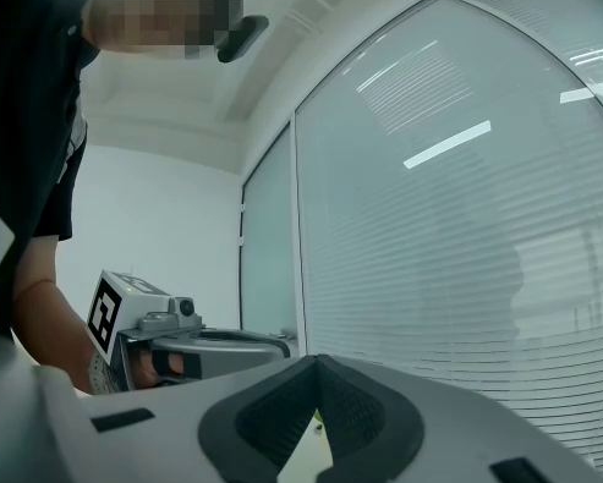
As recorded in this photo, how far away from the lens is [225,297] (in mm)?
1404

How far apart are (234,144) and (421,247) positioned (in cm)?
215.1

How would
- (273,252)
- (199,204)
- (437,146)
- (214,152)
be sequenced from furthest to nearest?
1. (214,152)
2. (199,204)
3. (273,252)
4. (437,146)

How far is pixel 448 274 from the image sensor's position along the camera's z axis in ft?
1.136

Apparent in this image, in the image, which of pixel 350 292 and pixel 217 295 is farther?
pixel 217 295

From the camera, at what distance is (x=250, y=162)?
1655mm

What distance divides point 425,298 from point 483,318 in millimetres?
144

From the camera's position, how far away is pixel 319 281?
2.276 feet

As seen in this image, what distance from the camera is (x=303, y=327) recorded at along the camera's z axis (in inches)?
27.51

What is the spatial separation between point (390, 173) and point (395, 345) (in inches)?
19.70

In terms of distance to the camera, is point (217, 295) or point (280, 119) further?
point (217, 295)

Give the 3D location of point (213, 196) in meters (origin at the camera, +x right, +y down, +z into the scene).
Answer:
(-0.804, -0.422, 1.619)

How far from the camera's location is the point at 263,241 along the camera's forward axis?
1192 millimetres

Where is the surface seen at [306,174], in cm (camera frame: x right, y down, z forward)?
(2.1, -32.8, 88.2)

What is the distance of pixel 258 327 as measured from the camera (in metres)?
1.107

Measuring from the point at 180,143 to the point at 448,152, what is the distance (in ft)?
7.010

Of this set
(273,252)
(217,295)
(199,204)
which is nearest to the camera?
(273,252)

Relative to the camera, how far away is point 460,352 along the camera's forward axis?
0.921ft

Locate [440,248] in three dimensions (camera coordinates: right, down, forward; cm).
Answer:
(32.9, 1.1, 37.0)

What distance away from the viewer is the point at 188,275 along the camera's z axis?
1.313 metres

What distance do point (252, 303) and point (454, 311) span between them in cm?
117.8

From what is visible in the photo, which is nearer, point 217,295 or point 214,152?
point 217,295

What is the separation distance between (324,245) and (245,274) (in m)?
0.922
